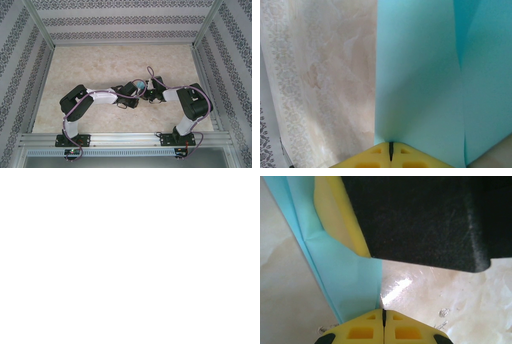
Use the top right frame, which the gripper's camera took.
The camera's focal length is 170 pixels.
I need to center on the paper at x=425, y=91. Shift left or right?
Right, I think.
